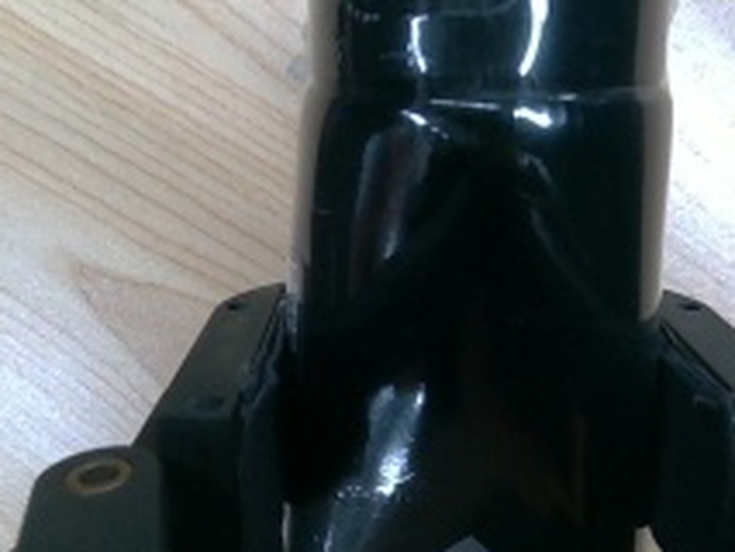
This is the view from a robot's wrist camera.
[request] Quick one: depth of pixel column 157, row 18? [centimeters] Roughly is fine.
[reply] ~15 centimeters
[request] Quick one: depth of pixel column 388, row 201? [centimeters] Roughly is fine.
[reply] ~7 centimeters
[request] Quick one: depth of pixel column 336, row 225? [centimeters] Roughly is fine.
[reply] ~8 centimeters
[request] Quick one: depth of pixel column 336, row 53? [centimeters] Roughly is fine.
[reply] ~8 centimeters
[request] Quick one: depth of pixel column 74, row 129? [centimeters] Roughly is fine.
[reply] ~15 centimeters
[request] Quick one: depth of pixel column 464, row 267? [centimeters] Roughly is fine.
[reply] ~7 centimeters
